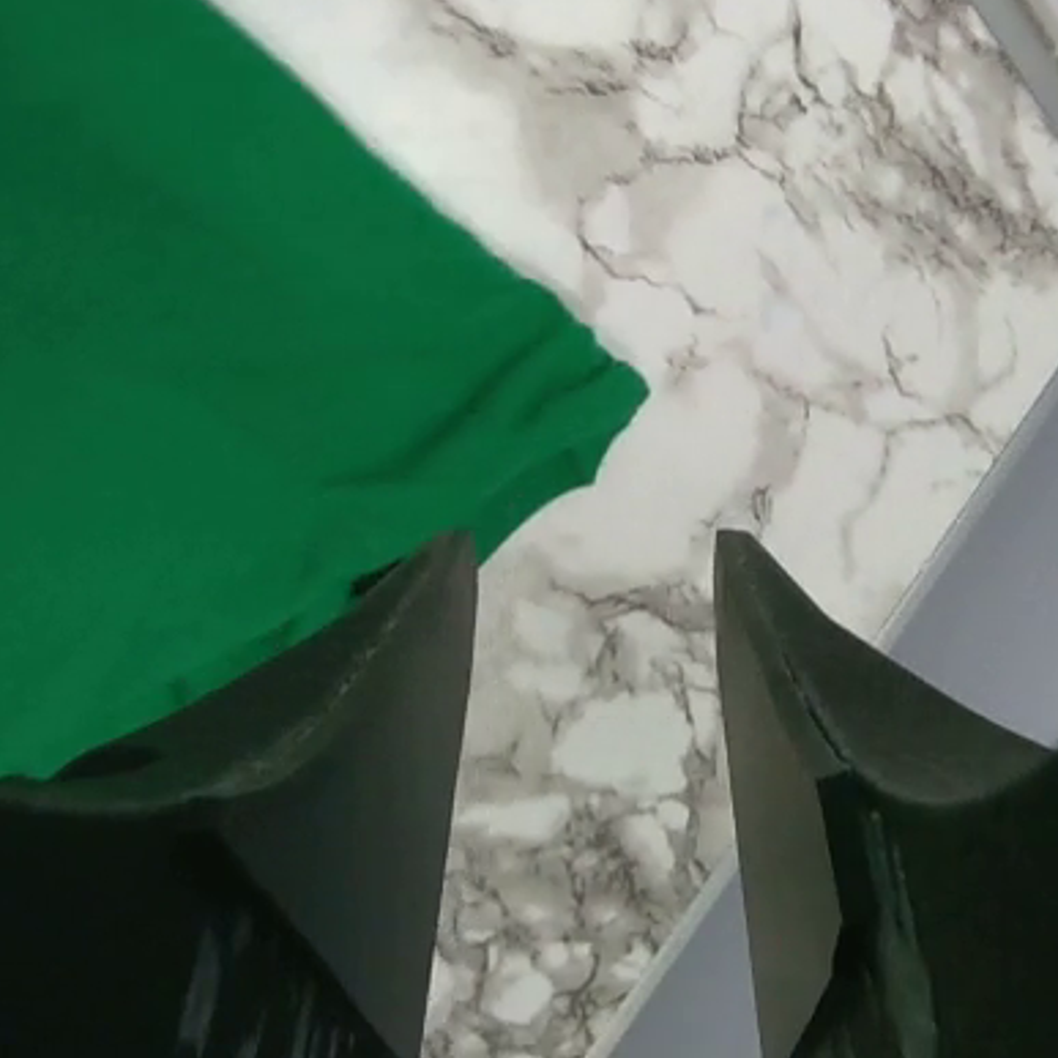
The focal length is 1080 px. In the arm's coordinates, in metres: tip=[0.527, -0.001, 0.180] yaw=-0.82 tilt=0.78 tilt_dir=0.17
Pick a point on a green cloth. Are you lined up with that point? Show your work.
Green cloth: pixel (127, 367)
Where the gripper would land if lowered straight down: (326, 368)
Error right in the image ≈ -0.048 m
Error up in the image ≈ 0.005 m
Image right, in the arm's axes = (cos(yaw), sin(yaw)) = (cos(-0.82), sin(-0.82)) = (0.682, -0.731)
Image up, in the arm's axes = (-sin(yaw), cos(yaw)) = (0.731, 0.682)
Move = error right × image right + error up × image up = -0.048 × (0.682, -0.731) + 0.005 × (0.731, 0.682) = (-0.029, 0.038) m
Target = tip + move = (0.527, -0.001) + (-0.029, 0.038) = (0.498, 0.037) m
Distance to move = √((-0.029)² + 0.038²) = 0.048 m
Lined up (within 0.02 m)? 0.048 ≥ 0.02, so no
